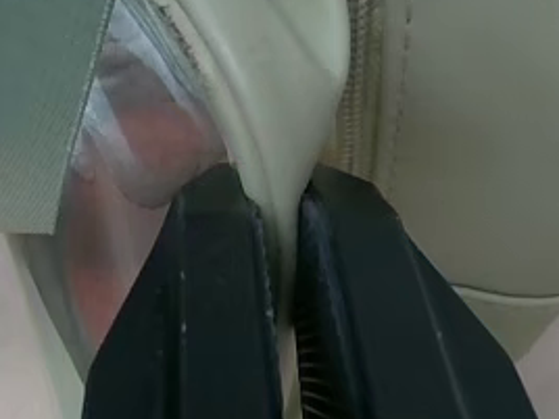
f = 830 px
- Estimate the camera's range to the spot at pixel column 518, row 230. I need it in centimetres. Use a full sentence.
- In camera coordinates, the spot at pixel column 518, row 230 has a depth of 12.4 centimetres.
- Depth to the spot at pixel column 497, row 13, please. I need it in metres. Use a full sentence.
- The spot at pixel column 497, row 13 lies at roughly 0.102 metres from the camera.
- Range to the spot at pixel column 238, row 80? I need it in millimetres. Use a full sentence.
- The spot at pixel column 238, row 80 lies at roughly 82 millimetres from the camera.
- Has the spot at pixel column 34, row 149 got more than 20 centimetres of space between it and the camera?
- no
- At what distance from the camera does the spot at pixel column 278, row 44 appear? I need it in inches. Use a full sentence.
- The spot at pixel column 278, row 44 has a depth from the camera of 3.4 inches.
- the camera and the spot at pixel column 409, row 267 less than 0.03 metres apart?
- no
